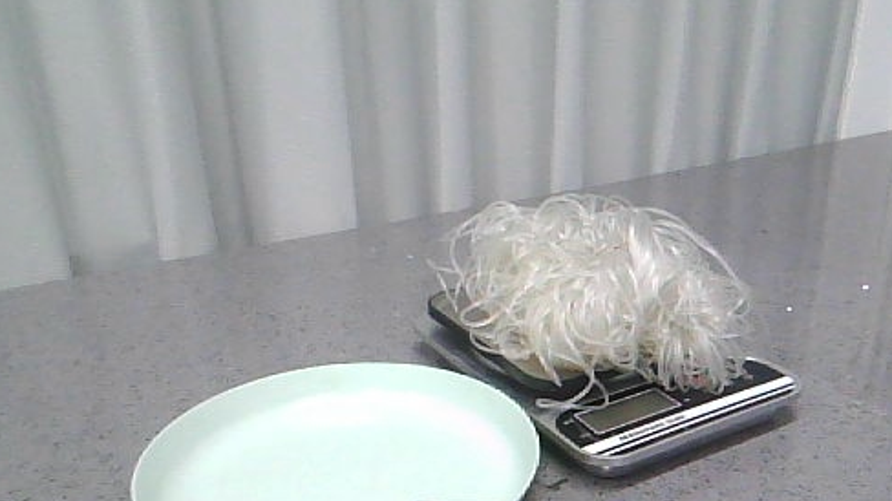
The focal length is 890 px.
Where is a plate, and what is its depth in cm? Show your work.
Position in the image: (282, 489)
Opposite edges: (132, 481), (529, 481)
Apparent span = 529 - 132 = 397 px
True span ≈ 17.5 cm
Distance from the camera = focal length · true span / apparent span = 890 · 17.5 / 397 = 39.2 cm
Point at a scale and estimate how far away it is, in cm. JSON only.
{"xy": [631, 425], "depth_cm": 44.4}
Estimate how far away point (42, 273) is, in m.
0.675
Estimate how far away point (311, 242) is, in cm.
76.6
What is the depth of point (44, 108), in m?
0.651
